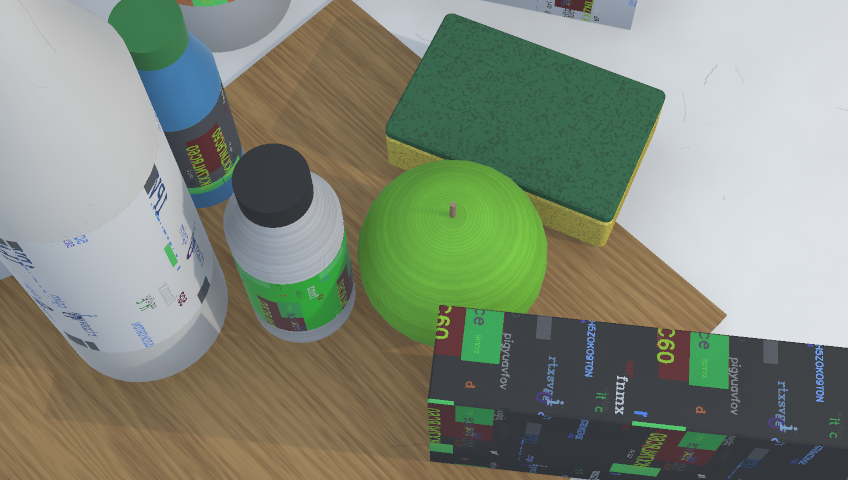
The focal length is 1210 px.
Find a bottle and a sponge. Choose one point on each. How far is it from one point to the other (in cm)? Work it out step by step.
Bottle: at (183, 95), depth ≈ 50.3 cm
Sponge: at (528, 123), depth ≈ 56.4 cm
Offset in the image plane ≈ 14.9 cm
Depth offset = 56.4 - 50.3 = 6.1 cm
Straight-line distance = √(offset in the image plane² + depth offset²) = √(14.9² + 6.1²) = 16.1 cm
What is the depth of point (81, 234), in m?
0.413
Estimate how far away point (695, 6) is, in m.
0.633
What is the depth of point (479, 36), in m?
0.585
